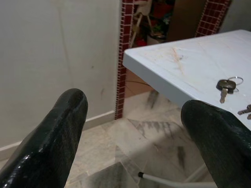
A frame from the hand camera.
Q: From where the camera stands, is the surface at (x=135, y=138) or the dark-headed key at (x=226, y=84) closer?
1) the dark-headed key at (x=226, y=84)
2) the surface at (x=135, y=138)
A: 1) the dark-headed key at (x=226, y=84)
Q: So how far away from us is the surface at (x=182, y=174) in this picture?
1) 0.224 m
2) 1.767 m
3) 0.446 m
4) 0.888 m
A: 4) 0.888 m
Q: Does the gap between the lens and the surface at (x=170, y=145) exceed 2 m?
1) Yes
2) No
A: 2) No
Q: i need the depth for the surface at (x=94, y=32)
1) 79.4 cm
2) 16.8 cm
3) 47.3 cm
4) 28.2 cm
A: 1) 79.4 cm
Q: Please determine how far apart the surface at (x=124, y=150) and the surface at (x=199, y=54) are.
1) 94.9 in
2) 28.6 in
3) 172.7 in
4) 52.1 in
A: 2) 28.6 in
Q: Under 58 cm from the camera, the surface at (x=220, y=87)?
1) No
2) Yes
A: 2) Yes
